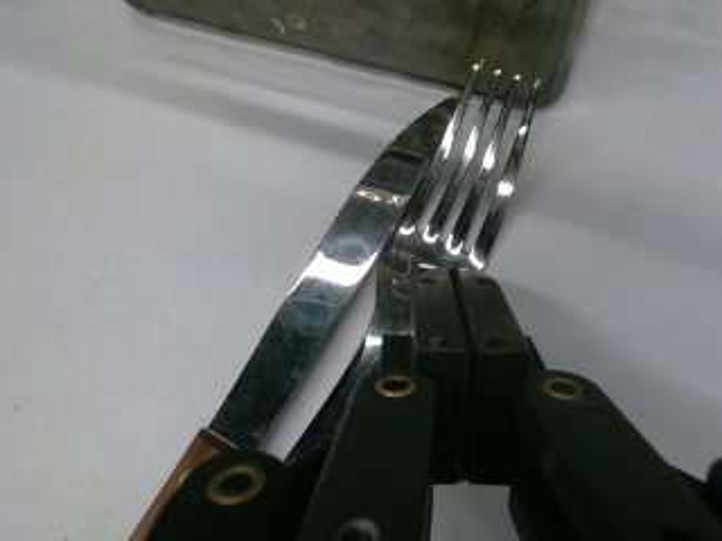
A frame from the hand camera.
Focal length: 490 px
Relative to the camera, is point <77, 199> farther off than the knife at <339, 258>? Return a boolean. True
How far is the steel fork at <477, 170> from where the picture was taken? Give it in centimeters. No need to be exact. 12 centimeters.
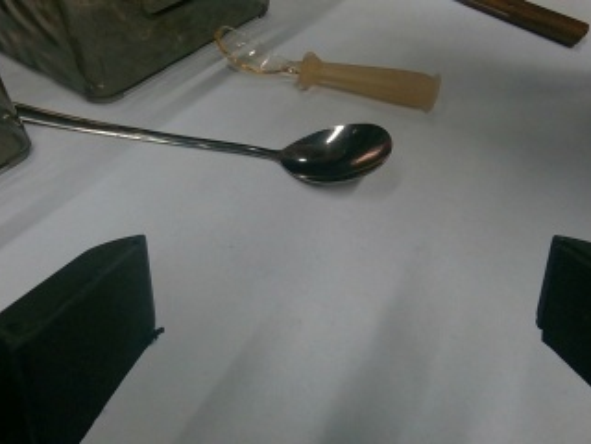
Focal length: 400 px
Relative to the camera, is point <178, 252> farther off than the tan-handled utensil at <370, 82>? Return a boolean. False
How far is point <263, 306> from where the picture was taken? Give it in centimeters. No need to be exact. 14 centimeters.
